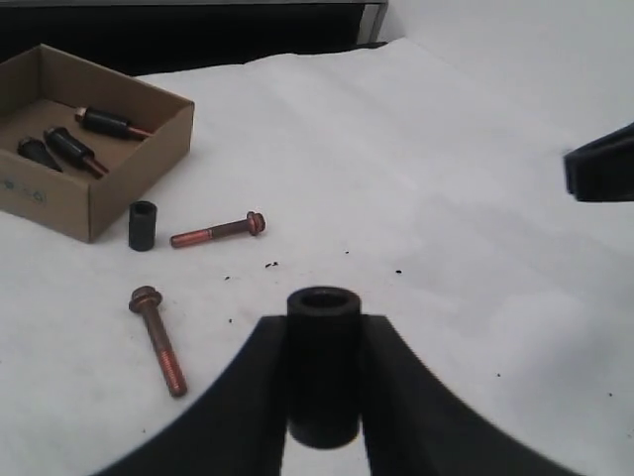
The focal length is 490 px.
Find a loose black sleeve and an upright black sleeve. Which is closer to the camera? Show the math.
Loose black sleeve: at (142, 224), depth ≈ 33.5 cm
Upright black sleeve: at (324, 393), depth ≈ 10.4 cm
Comparison: 10.4 < 33.5
Closer: upright black sleeve
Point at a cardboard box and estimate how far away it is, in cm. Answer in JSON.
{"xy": [118, 192], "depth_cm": 35.2}
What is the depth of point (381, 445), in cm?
8.9
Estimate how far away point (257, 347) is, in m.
0.10
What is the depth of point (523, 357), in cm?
36.4
